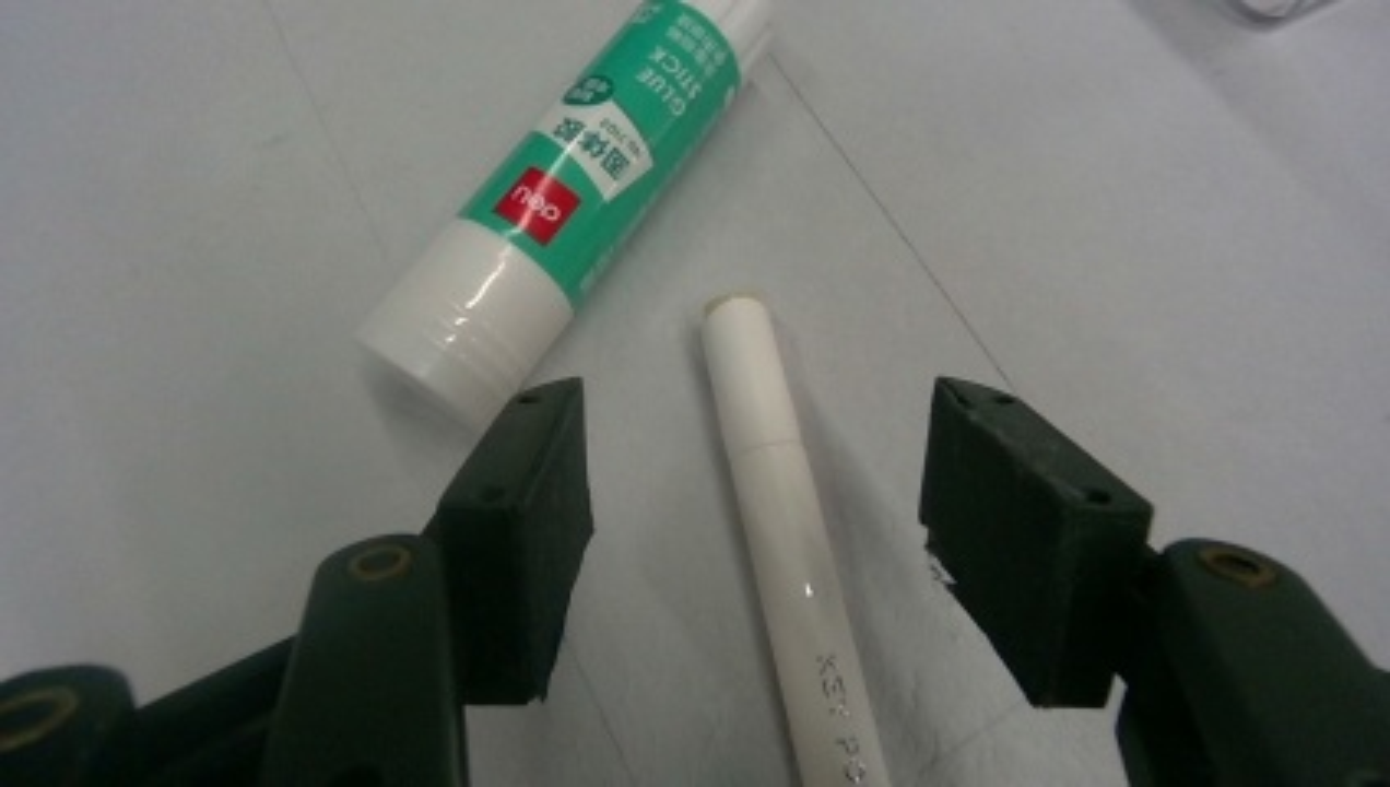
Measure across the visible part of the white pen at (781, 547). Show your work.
Physical span ≈ 1.3 cm
Edges: (749, 556), (828, 536)
Span in the image = √((828 − 749)² + (556 − 536)²) = 81 px
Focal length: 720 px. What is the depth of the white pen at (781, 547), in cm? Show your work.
Distance = focal length × physical span ÷ span in the image = 720 × 1.3 ÷ 81 = 11.6 cm
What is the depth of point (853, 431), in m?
0.129
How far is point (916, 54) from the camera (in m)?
0.157
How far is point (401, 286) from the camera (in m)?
0.111
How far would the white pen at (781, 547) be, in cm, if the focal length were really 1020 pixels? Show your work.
Distance = focal length × physical span ÷ span in the image = 1020 × 1.3 ÷ 81 = 16.4 cm
